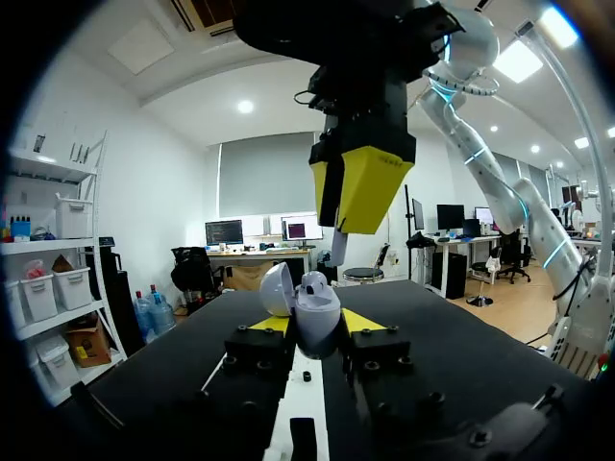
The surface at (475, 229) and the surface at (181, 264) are 3.61 metres apart.
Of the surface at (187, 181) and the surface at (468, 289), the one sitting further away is the surface at (187, 181).
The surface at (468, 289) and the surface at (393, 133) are 2.96 metres apart.
